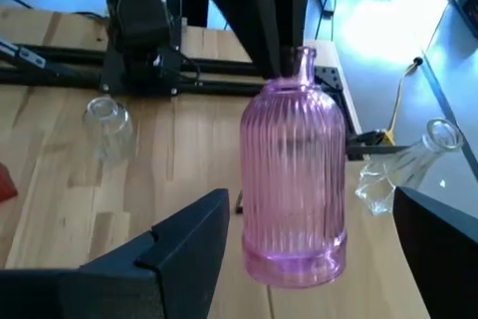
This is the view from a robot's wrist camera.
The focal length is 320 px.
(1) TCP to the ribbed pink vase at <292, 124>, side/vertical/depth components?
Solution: 0.6cm to the left, then 0.9cm up, then 5.9cm forward
